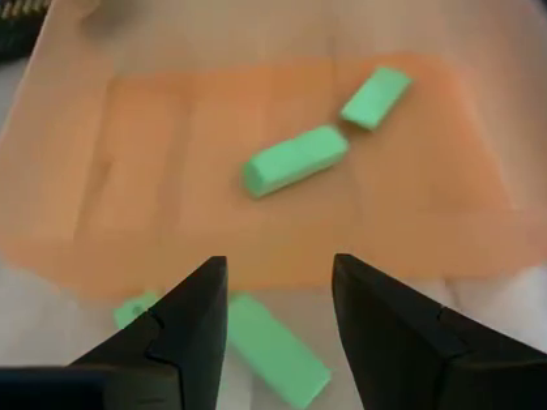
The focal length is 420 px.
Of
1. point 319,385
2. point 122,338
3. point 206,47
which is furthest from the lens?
point 206,47

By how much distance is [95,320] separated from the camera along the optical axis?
0.655 feet

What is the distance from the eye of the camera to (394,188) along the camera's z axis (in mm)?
242

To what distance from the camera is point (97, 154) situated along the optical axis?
25.8 cm

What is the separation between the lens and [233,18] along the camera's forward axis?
33.5cm

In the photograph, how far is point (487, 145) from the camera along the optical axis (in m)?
0.260

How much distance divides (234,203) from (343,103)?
10.2cm

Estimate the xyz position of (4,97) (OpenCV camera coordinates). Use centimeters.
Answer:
(-18.9, -7.6, 28.9)

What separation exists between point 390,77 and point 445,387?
24.3 cm

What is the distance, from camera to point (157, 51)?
1.031ft

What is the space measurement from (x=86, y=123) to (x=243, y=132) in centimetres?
10.2

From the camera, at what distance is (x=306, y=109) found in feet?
0.913

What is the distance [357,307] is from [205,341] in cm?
3.7

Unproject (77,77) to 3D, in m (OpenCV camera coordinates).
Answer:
(-0.131, -0.085, 0.278)

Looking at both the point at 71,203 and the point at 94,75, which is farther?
the point at 94,75

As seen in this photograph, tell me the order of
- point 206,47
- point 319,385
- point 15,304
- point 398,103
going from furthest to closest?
1. point 206,47
2. point 398,103
3. point 15,304
4. point 319,385

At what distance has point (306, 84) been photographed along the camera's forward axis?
29.2 centimetres

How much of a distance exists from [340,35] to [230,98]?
0.102 meters

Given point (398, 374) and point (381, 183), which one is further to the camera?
point (381, 183)

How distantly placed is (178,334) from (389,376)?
0.134ft

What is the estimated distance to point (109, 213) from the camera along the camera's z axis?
9.22 inches

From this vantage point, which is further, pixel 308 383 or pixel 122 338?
pixel 308 383

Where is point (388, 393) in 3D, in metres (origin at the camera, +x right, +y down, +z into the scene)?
(0.022, 0.036, 0.082)
